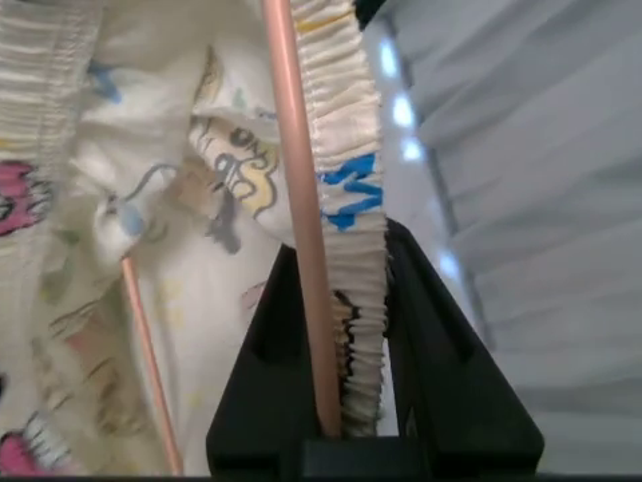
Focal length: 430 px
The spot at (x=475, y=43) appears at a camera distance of 1.3 meters.
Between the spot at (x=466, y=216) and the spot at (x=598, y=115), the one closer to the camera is the spot at (x=598, y=115).
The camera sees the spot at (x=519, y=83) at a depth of 1.2 meters.
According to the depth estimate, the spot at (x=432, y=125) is 1.4 meters from the camera.
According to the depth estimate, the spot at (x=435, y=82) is 1.4 meters from the camera.
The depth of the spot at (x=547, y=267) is 1.2 meters.
